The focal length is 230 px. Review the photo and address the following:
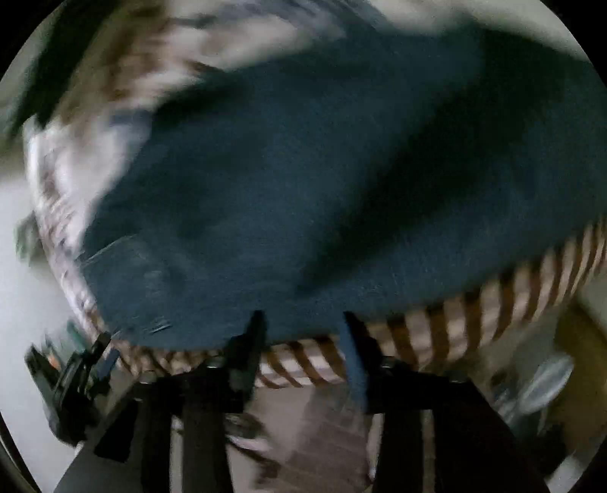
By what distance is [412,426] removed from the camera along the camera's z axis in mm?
46

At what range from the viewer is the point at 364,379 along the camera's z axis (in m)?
0.072

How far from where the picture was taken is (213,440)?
4.4 cm

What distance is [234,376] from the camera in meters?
0.071

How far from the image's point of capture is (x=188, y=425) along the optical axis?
0.156 ft

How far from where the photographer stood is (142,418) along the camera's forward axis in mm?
43

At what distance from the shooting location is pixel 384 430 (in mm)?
48

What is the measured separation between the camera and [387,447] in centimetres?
4.2

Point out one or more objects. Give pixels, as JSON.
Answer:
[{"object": "dark pants", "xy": [303, 182]}, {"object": "checked bedcover", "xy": [474, 322]}]
